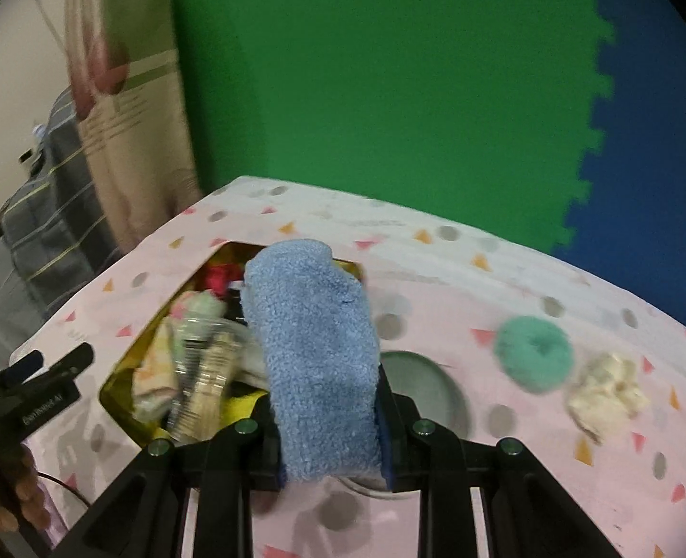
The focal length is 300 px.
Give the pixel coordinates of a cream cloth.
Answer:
(607, 392)

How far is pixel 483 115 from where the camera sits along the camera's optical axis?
11.91 inches

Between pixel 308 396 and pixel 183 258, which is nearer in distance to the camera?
pixel 308 396

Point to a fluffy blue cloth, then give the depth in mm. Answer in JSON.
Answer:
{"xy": [315, 349], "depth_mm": 92}

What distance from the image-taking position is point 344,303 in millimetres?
107

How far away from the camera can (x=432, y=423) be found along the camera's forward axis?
0.245 feet

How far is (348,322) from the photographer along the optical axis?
103mm

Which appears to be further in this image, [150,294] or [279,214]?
[279,214]

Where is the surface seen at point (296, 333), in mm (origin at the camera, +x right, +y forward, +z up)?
(-15, 92, -17)

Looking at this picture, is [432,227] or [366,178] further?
[366,178]

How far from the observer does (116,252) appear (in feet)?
2.270

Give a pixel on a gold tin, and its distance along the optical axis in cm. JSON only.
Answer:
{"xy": [119, 383], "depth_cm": 20.6}

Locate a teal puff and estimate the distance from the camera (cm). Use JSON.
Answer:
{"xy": [533, 354], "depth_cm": 21.6}

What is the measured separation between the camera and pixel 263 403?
0.281ft

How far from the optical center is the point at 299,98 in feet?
1.414

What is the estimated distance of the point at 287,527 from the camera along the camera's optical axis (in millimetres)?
152

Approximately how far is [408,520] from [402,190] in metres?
0.419

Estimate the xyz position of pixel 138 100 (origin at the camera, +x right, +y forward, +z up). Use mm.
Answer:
(-380, 379, 344)

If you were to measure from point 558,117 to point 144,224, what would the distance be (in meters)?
0.721

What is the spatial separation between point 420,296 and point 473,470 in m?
0.257

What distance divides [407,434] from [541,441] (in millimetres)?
207
